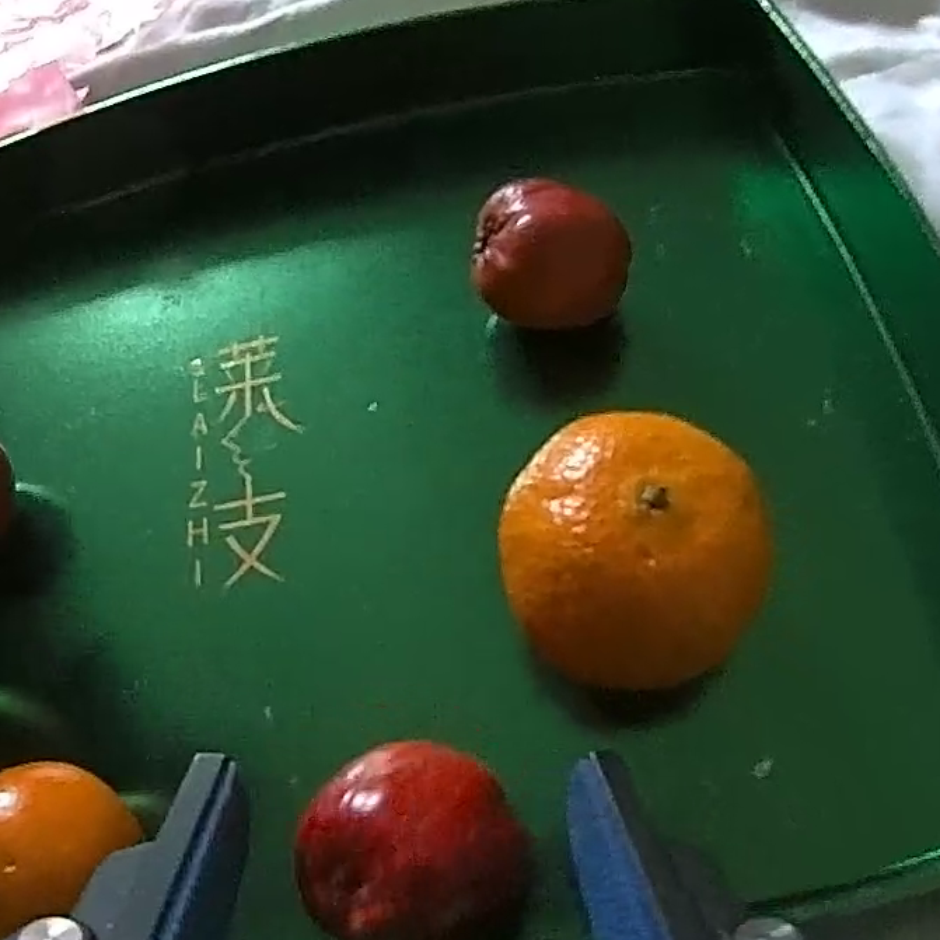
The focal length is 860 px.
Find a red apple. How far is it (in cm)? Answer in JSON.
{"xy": [412, 852], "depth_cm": 11.2}
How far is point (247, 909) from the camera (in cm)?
13.8
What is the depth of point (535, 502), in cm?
13.2
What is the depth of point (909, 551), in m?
0.145
